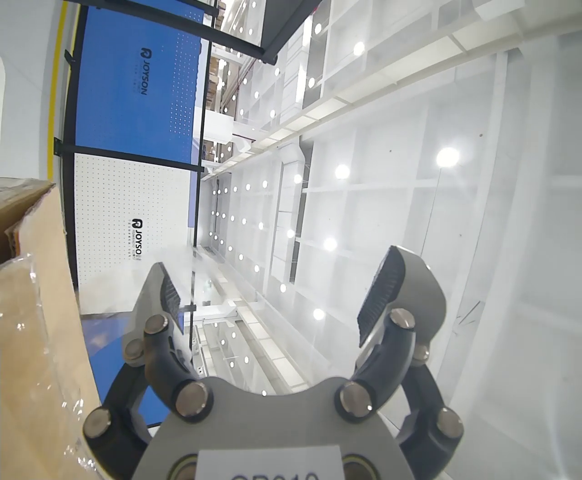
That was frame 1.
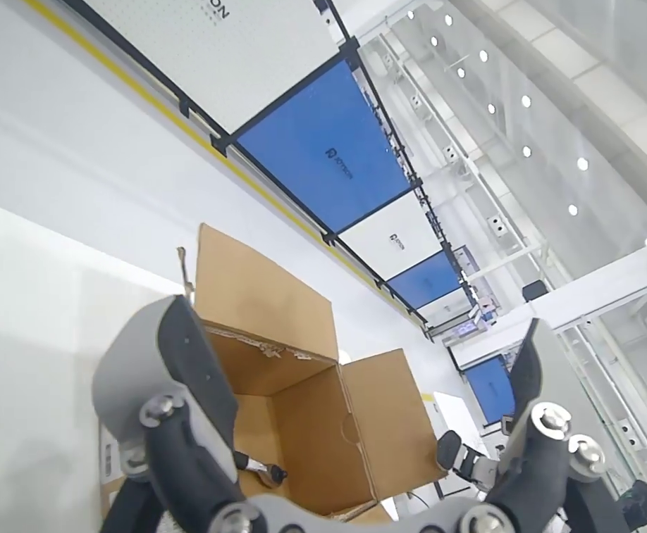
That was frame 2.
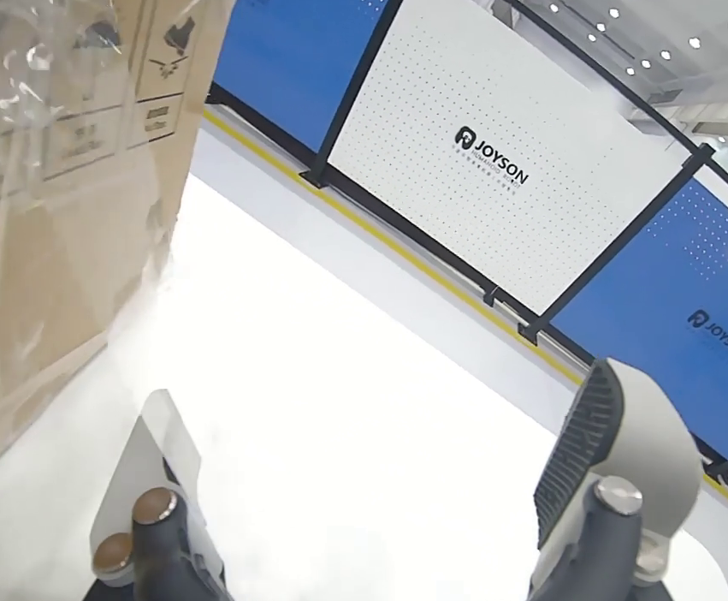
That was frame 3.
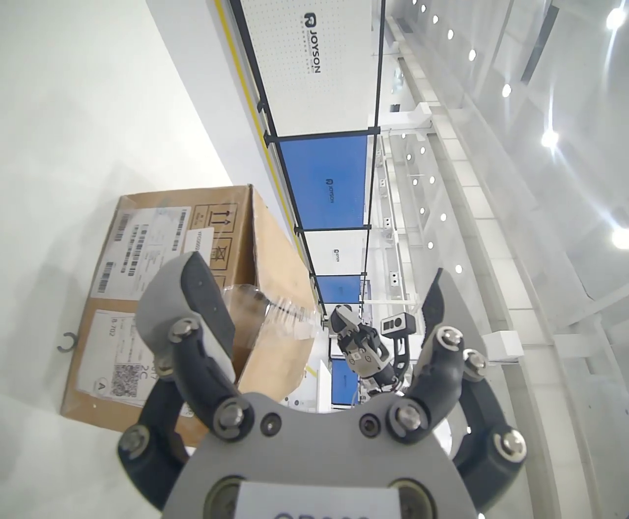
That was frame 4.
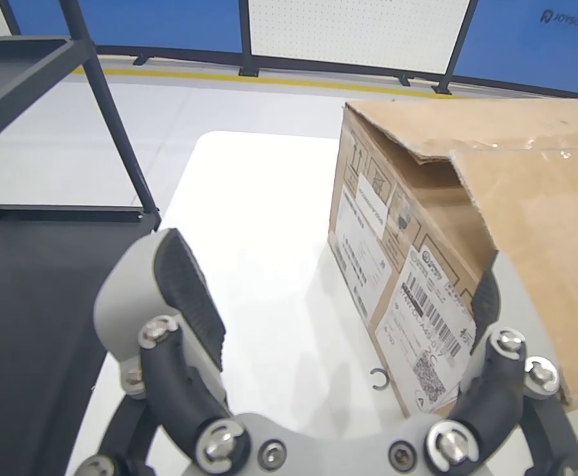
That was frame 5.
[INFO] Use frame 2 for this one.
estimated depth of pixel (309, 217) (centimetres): 331
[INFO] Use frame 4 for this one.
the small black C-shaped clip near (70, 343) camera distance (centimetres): 21
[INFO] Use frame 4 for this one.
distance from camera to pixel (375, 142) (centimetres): 235
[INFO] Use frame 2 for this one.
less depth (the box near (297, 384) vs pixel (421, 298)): box near (297, 384)
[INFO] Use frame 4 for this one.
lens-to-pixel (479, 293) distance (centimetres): 472
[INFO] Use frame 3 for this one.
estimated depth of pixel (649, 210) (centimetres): 189
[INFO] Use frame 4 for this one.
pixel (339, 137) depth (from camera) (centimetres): 238
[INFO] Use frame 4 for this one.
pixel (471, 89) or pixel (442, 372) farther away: pixel (471, 89)
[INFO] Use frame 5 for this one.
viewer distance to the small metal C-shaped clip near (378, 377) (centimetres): 26
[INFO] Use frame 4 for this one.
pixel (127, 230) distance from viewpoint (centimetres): 25
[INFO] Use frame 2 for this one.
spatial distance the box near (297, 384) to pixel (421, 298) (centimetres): 450
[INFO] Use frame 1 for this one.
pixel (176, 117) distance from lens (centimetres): 198
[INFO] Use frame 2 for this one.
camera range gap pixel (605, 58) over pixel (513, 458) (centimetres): 435
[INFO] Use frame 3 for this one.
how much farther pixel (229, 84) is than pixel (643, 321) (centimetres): 33
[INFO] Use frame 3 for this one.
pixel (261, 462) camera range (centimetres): 20
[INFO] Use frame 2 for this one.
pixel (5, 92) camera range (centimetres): 129
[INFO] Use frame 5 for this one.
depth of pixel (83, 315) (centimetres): 57
